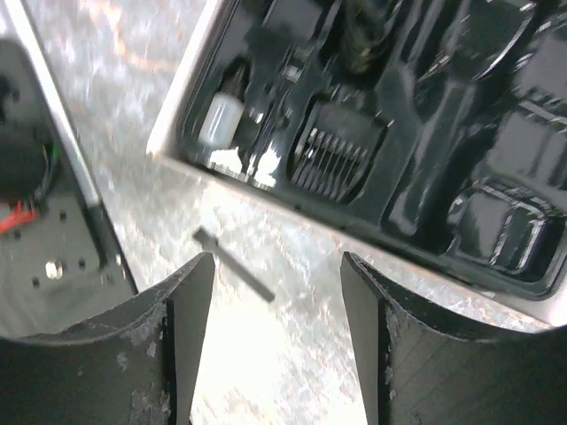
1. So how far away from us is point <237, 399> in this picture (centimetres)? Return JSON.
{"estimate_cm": 27.2}
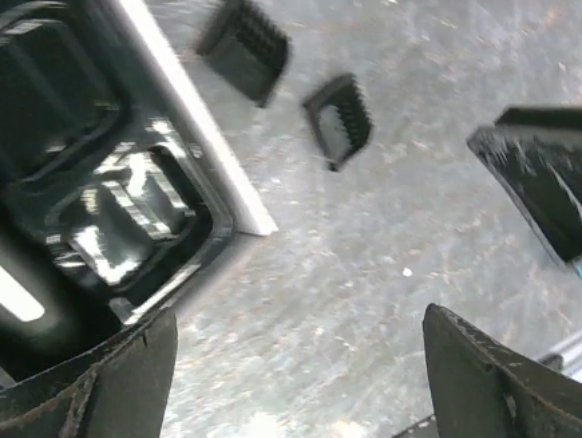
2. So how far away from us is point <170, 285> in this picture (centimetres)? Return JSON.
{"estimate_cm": 23.1}
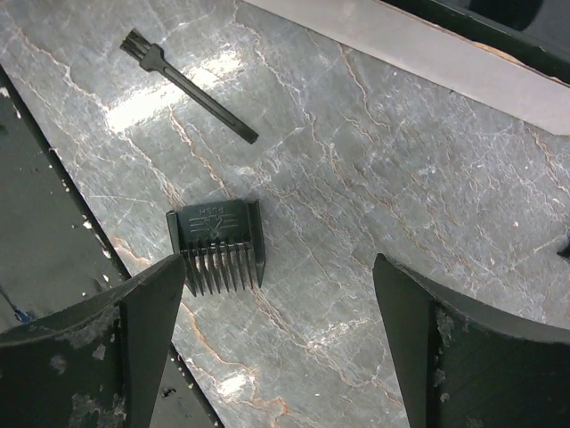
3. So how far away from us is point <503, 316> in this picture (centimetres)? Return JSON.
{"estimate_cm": 8.2}
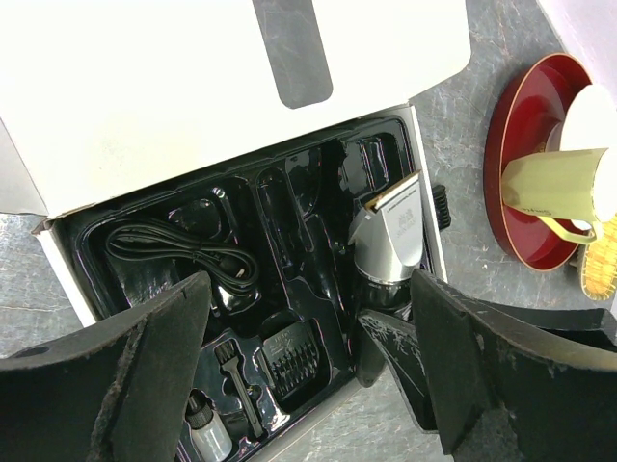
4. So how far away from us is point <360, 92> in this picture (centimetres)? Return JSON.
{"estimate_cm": 27.5}
